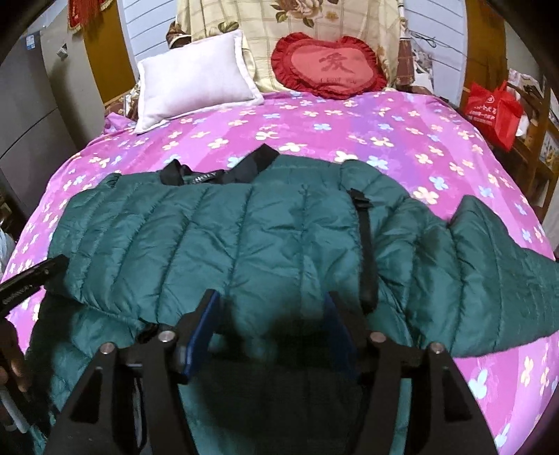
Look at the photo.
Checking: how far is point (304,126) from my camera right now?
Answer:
381 mm
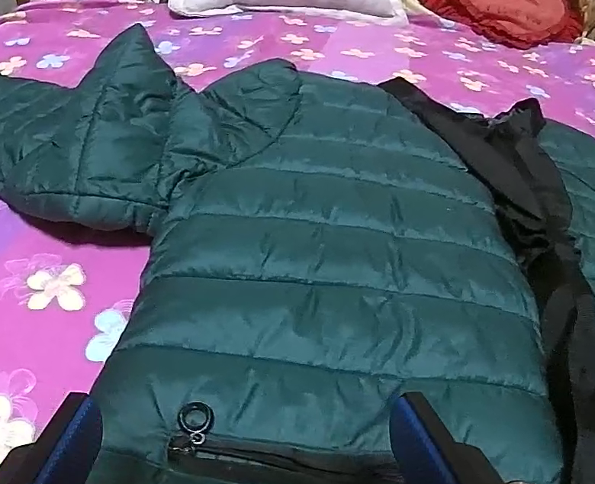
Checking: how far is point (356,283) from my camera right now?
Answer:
228 mm
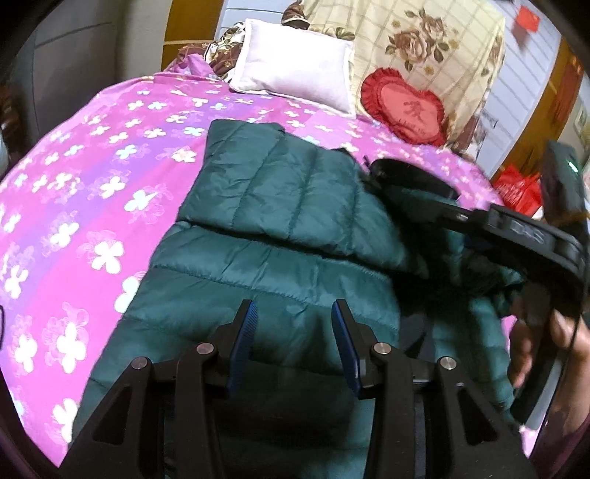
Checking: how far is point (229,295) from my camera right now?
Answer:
147 mm
